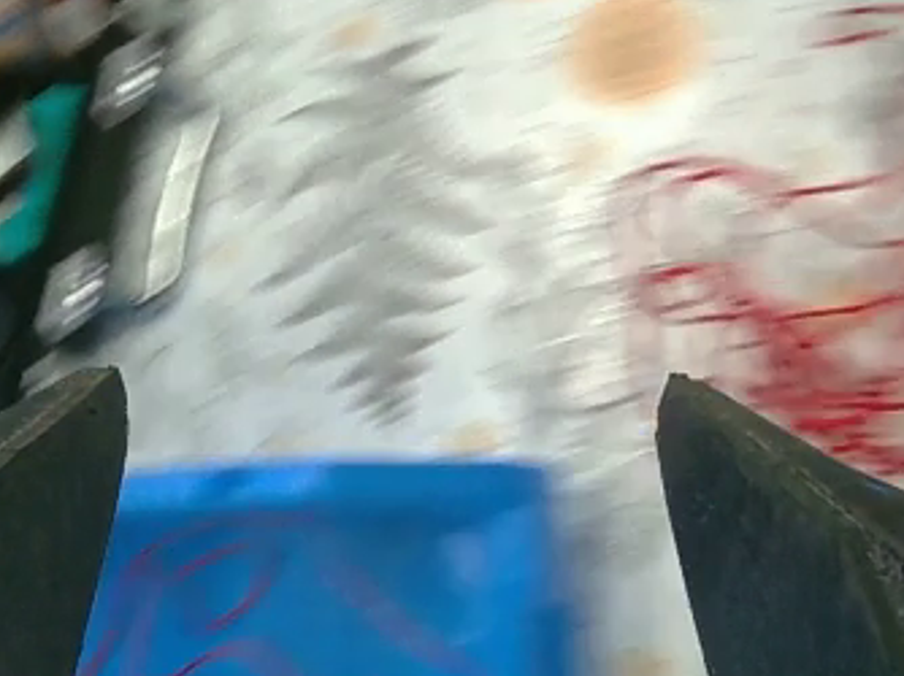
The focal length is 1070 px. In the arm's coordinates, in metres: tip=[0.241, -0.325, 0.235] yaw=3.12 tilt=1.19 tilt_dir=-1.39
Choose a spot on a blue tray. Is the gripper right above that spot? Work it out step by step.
Blue tray: at (382, 593)
Going straight down, the gripper lands at: (699, 493)
Gap right in the picture: about -0.113 m
Gap up in the picture: about -0.033 m
Picture right, in the arm's axes = (cos(yaw), sin(yaw)) = (cos(3.12), sin(3.12)) = (-1.000, 0.022)
Picture up, in the arm's axes = (-sin(yaw), cos(yaw)) = (-0.022, -1.000)
Move = gap right * picture right + gap up * picture up = -0.113 * (-1.000, 0.022) + (-0.033) * (-0.022, -1.000) = (0.114, 0.031) m
Target = tip + move = (0.241, -0.325) + (0.114, 0.031) = (0.355, -0.294) m
Length of the move = sqrt(0.114^2 + 0.031^2) = 0.118 m
Lined up (within 0.02 m)? 0.118 >= 0.02, so no
